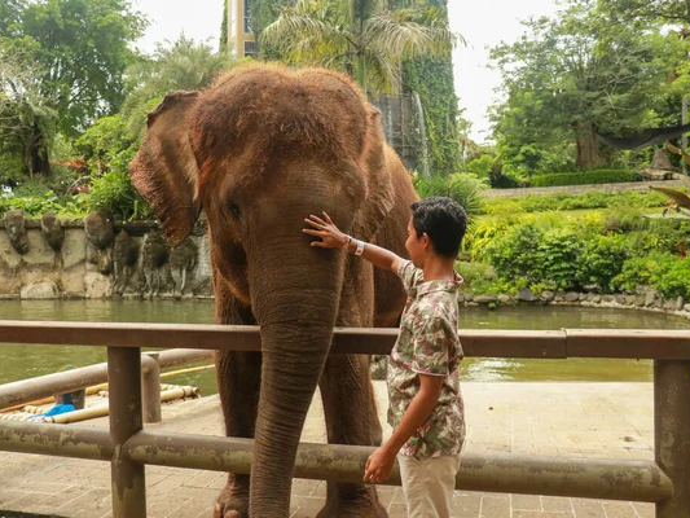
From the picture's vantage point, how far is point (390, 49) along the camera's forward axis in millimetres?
20908

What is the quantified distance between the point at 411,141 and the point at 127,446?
33368 millimetres

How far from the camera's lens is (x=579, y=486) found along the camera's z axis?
2.27 m

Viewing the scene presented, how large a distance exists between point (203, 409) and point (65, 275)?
19.7m

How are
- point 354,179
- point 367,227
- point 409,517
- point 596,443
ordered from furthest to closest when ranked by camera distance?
1. point 596,443
2. point 367,227
3. point 354,179
4. point 409,517

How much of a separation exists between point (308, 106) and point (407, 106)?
1342 inches

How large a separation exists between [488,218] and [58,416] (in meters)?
20.0

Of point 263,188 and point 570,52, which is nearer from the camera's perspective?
point 263,188

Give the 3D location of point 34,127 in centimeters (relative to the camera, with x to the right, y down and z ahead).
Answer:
(-1616, -683, 3433)

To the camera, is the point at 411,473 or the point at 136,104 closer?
the point at 411,473

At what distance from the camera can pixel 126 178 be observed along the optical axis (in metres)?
22.6

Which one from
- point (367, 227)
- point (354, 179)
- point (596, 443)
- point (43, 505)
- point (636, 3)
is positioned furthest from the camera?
point (636, 3)

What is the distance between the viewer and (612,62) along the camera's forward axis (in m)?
31.5

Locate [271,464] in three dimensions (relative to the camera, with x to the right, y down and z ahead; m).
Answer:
(-0.24, 0.67, 2.17)

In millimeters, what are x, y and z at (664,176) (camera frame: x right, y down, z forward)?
(13375, -3439, 27638)

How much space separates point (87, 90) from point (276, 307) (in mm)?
39402

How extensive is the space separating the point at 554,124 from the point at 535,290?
17.0 m

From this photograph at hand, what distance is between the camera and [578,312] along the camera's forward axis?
1640cm

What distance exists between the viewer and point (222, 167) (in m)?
2.49

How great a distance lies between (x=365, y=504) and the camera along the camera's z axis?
114 inches

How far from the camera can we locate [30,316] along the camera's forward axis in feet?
57.6

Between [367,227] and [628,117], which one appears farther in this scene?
[628,117]

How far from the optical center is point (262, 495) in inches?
84.3
